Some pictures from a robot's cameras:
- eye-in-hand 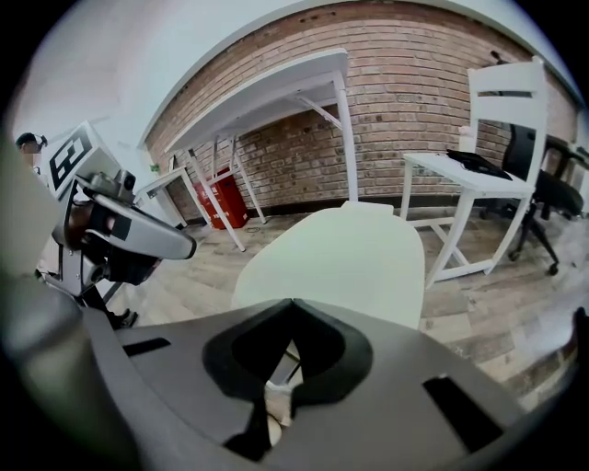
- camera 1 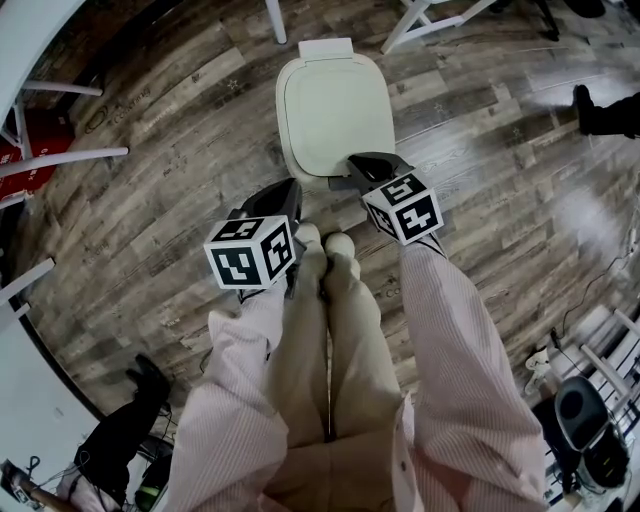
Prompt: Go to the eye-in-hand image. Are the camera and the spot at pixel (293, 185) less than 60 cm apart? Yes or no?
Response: no

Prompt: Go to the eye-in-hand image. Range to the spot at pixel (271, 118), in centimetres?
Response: The depth of the spot at pixel (271, 118) is 61.7 cm.

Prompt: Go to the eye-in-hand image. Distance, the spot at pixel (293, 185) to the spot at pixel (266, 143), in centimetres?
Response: The vector from the spot at pixel (293, 185) to the spot at pixel (266, 143) has a length of 35.8 cm.

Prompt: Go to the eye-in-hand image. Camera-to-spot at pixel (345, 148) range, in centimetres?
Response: The spot at pixel (345, 148) is at a depth of 38.8 cm.

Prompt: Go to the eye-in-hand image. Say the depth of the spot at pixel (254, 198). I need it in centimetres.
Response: The depth of the spot at pixel (254, 198) is 102.3 cm.

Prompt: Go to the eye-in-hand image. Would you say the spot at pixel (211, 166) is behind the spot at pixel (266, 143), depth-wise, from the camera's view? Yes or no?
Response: yes

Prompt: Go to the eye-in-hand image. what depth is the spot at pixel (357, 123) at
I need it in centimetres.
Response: From the lens, the spot at pixel (357, 123) is about 64.3 cm away.

